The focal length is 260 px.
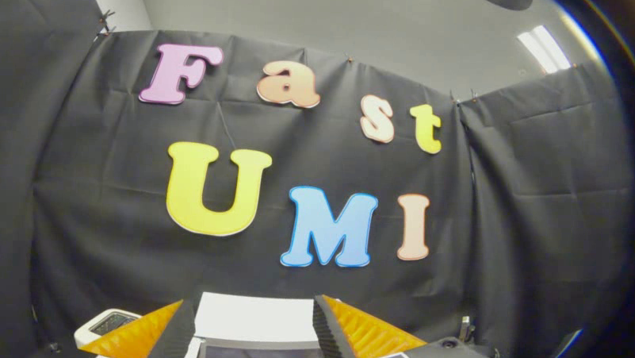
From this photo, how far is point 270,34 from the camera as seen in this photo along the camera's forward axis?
2191mm

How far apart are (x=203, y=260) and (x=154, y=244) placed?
0.173m

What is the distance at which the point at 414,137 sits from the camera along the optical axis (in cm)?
126.2

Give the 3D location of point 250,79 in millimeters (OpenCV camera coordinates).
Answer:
(-268, -496, 1005)

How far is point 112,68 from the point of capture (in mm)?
709

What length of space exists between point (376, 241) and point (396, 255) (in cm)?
13.4

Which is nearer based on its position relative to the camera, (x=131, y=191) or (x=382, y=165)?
(x=131, y=191)

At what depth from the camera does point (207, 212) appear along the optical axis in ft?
2.473

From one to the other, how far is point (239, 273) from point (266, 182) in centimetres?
37.3

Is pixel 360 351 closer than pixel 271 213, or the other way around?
pixel 360 351

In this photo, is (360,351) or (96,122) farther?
(96,122)

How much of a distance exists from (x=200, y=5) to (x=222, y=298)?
280.6 centimetres

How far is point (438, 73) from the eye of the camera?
7.665 feet

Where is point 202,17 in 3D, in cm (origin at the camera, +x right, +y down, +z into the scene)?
(-104.0, -195.3, 193.3)

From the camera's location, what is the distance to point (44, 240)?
0.447 meters

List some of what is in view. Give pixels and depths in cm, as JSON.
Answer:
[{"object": "microwave", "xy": [254, 314], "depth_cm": 54.2}, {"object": "toaster", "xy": [107, 322], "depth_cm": 36.4}]

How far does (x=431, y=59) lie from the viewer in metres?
2.212

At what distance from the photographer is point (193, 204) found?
74.1cm
